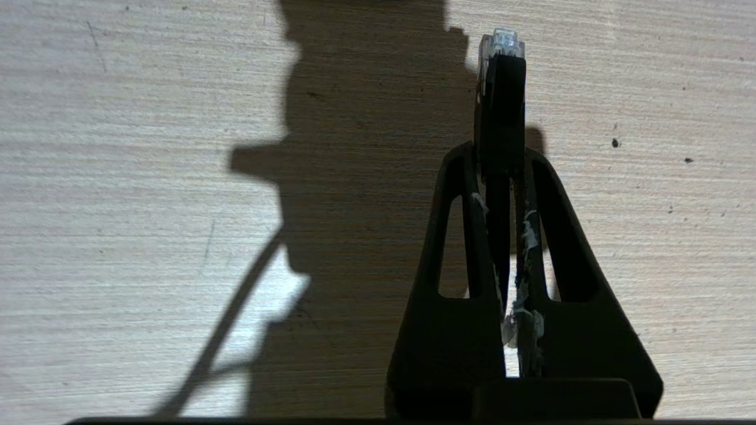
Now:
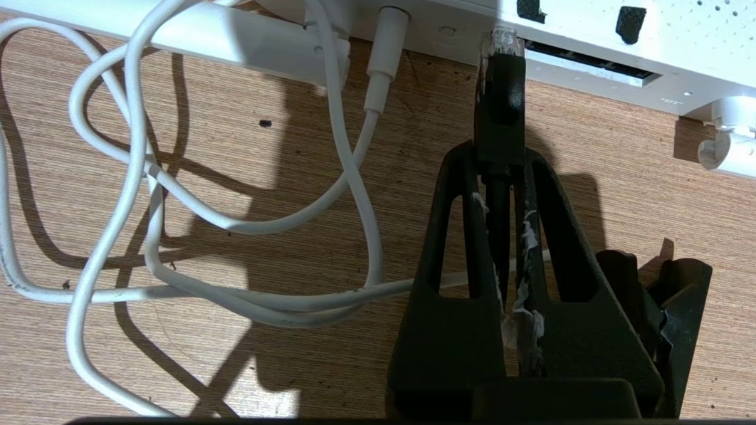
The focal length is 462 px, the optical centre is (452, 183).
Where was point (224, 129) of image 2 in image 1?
out of view
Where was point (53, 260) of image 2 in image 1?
out of view
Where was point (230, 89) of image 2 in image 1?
out of view
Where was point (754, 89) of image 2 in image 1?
out of view
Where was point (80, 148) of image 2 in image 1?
out of view
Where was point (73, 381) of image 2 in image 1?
out of view
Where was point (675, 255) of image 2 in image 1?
out of view
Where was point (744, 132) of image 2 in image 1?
out of view
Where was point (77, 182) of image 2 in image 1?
out of view
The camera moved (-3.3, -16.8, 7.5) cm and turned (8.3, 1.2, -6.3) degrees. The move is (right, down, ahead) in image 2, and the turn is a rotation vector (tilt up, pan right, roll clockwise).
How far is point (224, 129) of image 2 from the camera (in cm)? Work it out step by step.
In image 1: out of view, so can't triangulate
Depth ≈ 14.3 cm
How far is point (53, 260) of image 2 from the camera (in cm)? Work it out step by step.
In image 1: out of view, so can't triangulate
Depth ≈ 13.0 cm
